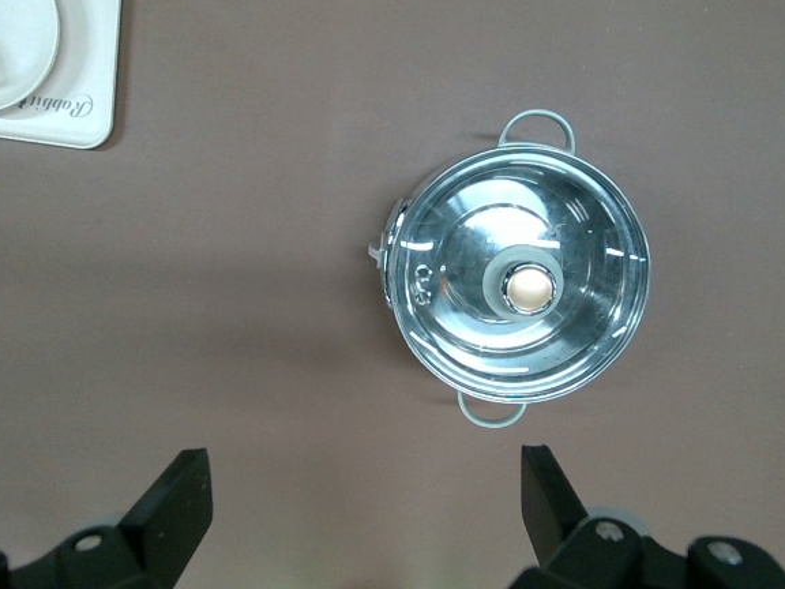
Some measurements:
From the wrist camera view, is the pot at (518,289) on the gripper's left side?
No.
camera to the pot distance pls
44.0 cm, roughly.
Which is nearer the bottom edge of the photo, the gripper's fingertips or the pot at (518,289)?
The gripper's fingertips are closer to the bottom edge than the pot at (518,289).
